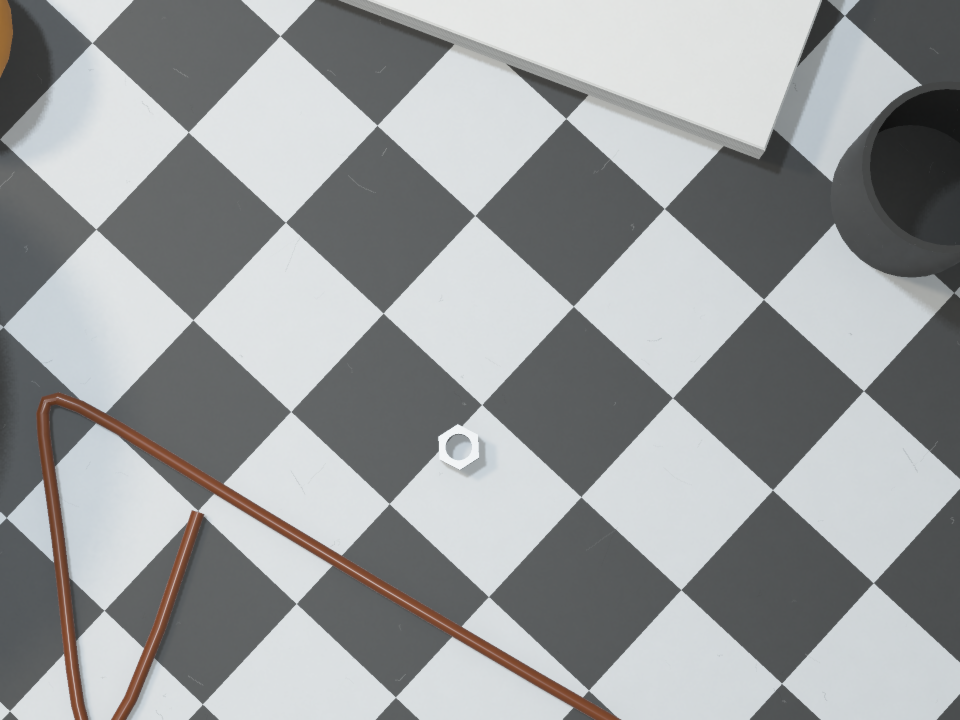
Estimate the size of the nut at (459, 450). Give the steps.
Actual span ≈ 1.8 cm
Endpoints: (459, 425), (459, 469)
Apparent span = 469 − 425 = 44 px
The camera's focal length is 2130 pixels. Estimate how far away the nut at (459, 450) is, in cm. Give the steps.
Depth = focal length × actual span ÷ apparent span = 2130 × 1.8 ÷ 44 = 87.1 cm
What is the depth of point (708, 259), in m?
0.882
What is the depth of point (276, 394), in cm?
87.8
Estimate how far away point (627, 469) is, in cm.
87.5
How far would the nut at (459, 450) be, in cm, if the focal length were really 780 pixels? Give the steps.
Depth = focal length × actual span ÷ apparent span = 780 × 1.8 ÷ 44 = 31.9 cm
